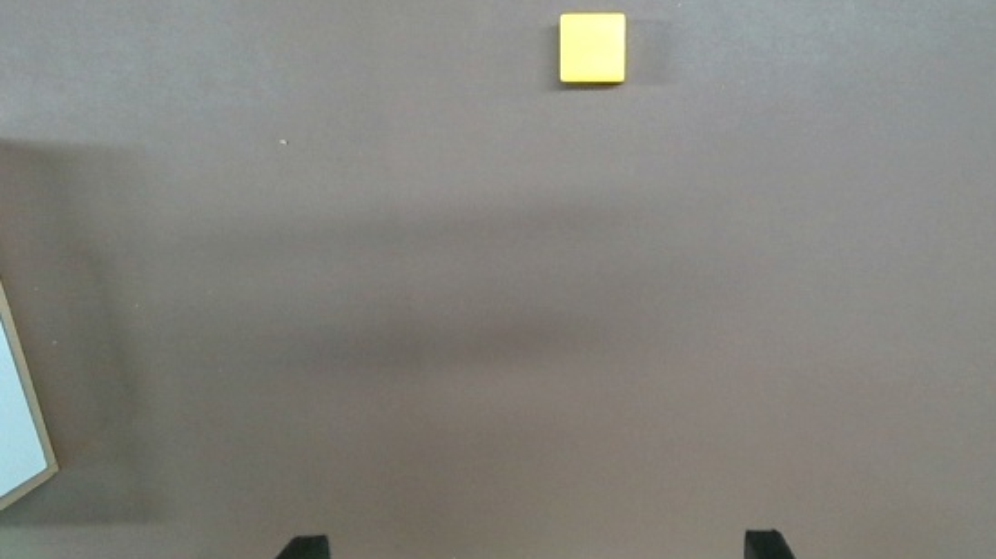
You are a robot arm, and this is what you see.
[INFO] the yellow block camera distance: 53.7 centimeters.
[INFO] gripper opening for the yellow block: 4.9 centimeters.
